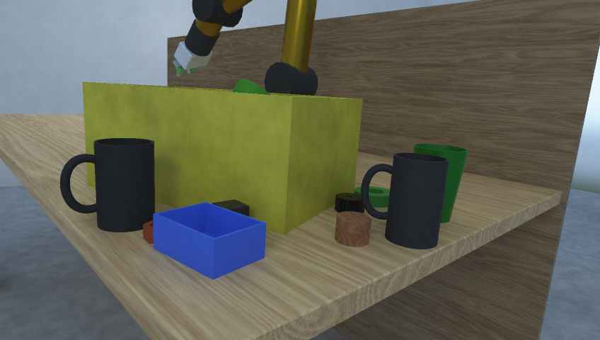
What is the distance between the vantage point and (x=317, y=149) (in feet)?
1.77

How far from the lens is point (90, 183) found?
648 millimetres

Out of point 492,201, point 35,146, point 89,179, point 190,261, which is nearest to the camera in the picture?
point 190,261

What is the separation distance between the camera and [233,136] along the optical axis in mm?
500

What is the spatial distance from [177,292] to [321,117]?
0.984 ft

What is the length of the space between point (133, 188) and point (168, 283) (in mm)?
154

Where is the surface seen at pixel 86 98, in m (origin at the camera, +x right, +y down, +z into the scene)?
(-0.340, -0.113, 0.621)

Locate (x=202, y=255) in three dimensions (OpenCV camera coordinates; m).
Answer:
(-0.093, 0.081, 0.369)

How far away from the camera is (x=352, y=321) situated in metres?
1.32

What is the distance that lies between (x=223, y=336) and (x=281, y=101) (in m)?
0.27

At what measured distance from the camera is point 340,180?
2.105 ft

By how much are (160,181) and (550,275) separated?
0.86 meters

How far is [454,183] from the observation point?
55.8 centimetres

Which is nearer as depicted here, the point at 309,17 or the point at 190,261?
the point at 190,261

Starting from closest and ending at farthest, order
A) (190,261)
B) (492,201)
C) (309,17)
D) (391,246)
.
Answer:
(190,261) → (391,246) → (492,201) → (309,17)

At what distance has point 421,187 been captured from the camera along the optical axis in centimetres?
45.3

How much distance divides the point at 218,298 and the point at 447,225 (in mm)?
367

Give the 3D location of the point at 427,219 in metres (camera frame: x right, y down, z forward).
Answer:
(0.151, 0.058, 0.461)

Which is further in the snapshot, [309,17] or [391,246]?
[309,17]

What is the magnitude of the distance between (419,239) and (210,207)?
0.827ft

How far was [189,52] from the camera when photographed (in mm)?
1062

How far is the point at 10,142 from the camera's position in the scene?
1.01 m
